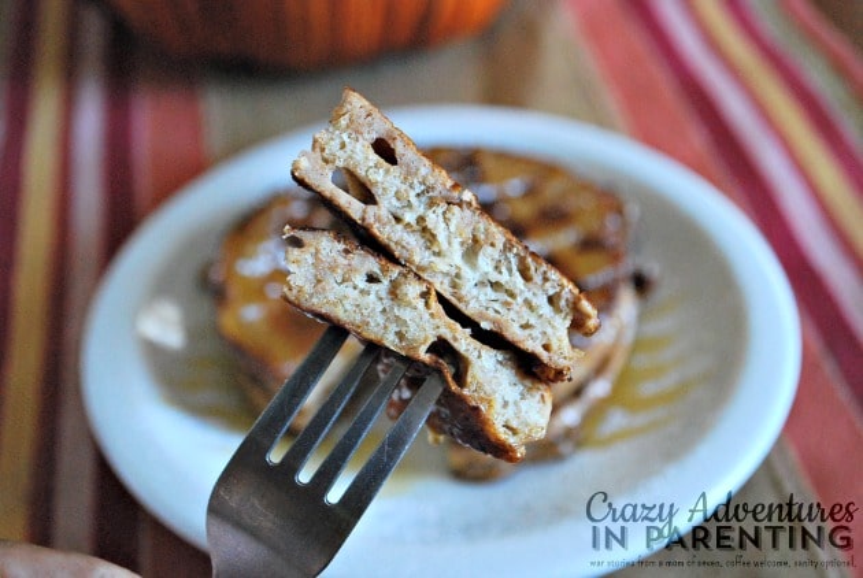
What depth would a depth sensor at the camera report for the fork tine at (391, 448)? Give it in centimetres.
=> 26.7 cm
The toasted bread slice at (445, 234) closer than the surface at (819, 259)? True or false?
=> True
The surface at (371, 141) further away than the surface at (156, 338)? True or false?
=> False
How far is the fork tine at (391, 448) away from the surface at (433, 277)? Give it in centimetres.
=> 3.6 cm
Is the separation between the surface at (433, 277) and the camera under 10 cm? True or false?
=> False
